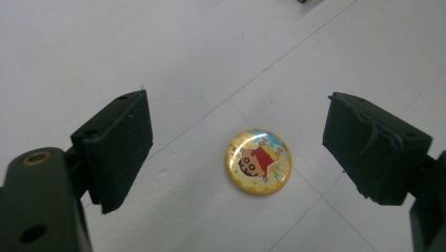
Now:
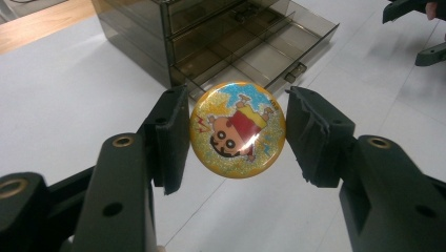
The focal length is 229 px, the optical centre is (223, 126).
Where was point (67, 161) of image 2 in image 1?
[141, 16]
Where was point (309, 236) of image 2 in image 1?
[391, 103]
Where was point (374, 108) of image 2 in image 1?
out of view
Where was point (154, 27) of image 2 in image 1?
out of view
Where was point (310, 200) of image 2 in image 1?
[396, 70]
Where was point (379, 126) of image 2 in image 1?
out of view
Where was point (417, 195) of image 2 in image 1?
on the gripper
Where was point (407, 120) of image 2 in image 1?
out of view
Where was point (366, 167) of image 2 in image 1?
on the gripper
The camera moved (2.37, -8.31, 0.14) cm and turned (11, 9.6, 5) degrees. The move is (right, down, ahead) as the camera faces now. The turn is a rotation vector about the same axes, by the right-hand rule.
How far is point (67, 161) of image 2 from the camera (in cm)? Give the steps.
Same point in image 1: (141, 16)
Lens distortion: small
Without the rotation = (141, 16) rotated by (-11, -9.6, -5) degrees = (94, 69)
Disparity in y = 69 - 161 = -92 px
Pixels from centre = 69 - 126 = -57 px
Depth = (focal length * move down - pixels from centre * move ahead) / disparity = (229 * (-8.31) - (-57) * 0.14) / (-92) = (-1902.99 - (-7.98)) / (-92) = -1895.01 / (-92) = 20.6 cm
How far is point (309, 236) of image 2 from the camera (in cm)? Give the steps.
Same point in image 1: (391, 103)
Lens distortion: small
Without the rotation = (391, 103) rotated by (-11, -9.6, -5) degrees = (337, 136)
Disparity in y = 136 - 236 = -100 px
Pixels from centre = 136 - 126 = 10 px
Depth = (focal length * move down - pixels from centre * move ahead) / disparity = (229 * (-8.31) - 10 * 0.14) / (-100) = (-1902.99 - 1.4) / (-100) = -1904.39 / (-100) = 19.0 cm
